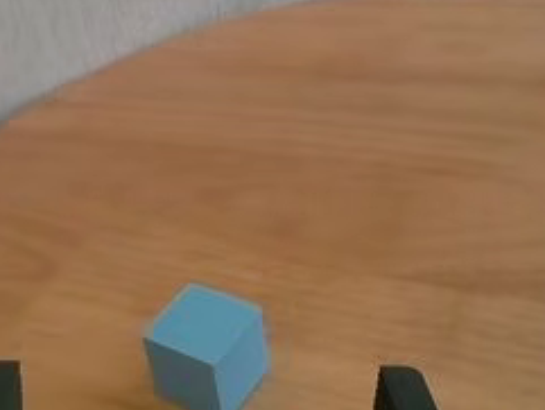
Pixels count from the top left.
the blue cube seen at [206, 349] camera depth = 293 millimeters.
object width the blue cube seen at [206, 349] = 43 millimeters.
